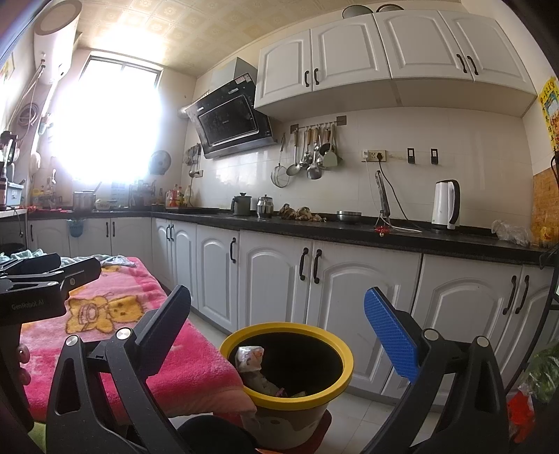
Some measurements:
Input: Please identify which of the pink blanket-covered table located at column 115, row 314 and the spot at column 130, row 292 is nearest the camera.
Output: pink blanket-covered table located at column 115, row 314
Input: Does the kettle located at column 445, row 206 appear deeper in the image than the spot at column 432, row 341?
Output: Yes
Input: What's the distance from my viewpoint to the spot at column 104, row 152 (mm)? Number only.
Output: 1632
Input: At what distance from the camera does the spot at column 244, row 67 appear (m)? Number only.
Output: 1.462
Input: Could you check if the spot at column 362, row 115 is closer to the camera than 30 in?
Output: No
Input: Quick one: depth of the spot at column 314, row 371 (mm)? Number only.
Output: 448
